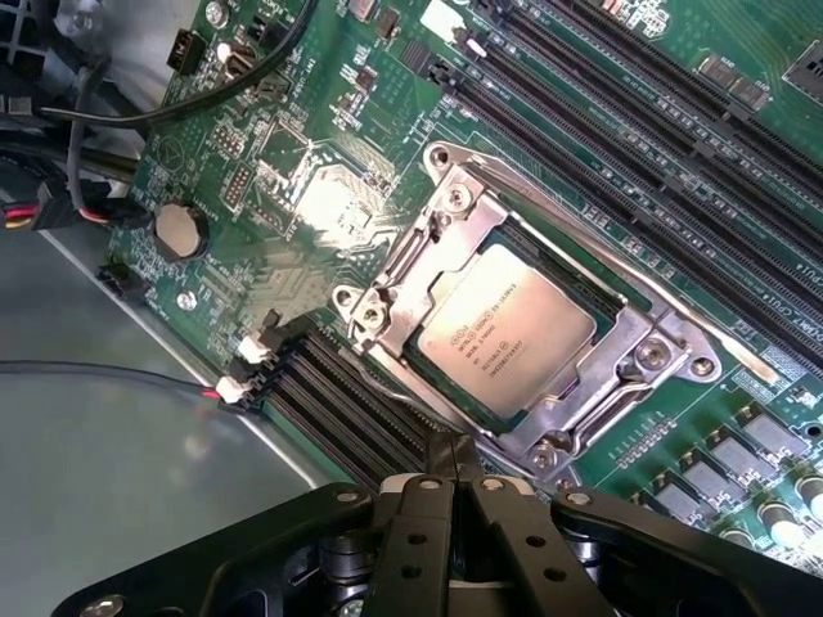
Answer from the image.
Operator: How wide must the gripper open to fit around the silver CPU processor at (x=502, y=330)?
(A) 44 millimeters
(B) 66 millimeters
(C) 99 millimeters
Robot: A
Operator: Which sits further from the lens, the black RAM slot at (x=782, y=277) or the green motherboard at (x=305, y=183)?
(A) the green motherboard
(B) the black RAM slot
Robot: A
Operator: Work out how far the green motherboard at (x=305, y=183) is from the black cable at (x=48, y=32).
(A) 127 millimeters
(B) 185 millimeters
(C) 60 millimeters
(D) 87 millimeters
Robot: A
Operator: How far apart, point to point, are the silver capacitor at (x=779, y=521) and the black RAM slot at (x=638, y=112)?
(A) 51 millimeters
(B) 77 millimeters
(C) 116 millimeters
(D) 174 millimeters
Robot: C
